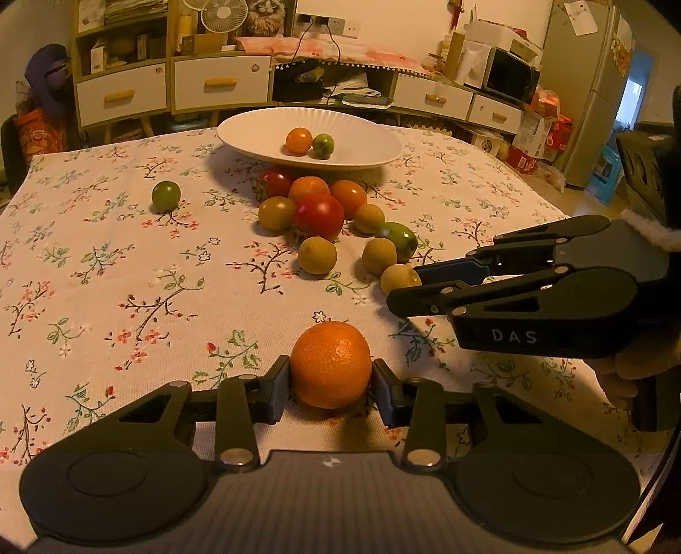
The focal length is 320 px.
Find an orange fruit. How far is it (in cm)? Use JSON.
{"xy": [330, 356], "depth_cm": 13.0}
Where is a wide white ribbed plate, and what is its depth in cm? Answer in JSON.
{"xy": [256, 133], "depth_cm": 34.6}
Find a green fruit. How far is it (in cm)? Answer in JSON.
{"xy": [166, 195], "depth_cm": 24.3}
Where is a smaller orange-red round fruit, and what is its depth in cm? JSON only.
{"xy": [348, 193], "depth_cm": 26.3}
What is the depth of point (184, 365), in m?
0.158
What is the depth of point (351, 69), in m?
1.099
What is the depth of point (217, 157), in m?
0.329
